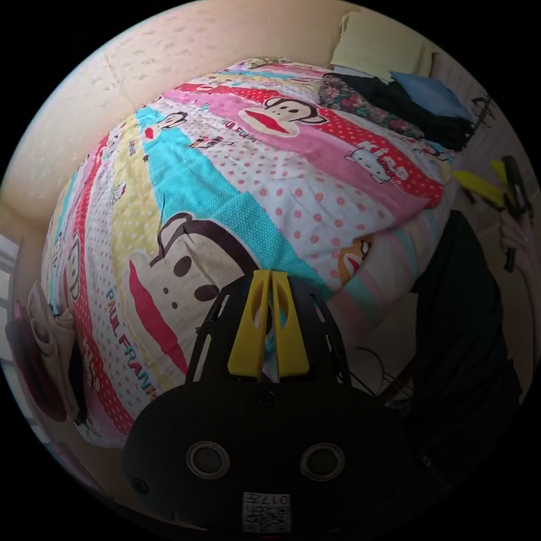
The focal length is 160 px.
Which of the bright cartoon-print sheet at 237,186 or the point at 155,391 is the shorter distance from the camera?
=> The point at 155,391.
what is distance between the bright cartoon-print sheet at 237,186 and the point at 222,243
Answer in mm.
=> About 102 millimetres.
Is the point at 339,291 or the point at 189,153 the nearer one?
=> The point at 339,291.
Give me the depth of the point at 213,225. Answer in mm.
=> About 193 millimetres.
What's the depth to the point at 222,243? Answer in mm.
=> About 184 millimetres.
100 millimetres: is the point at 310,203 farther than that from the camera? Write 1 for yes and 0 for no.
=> 1
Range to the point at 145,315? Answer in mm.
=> About 158 millimetres.
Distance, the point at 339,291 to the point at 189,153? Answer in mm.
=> About 384 millimetres.
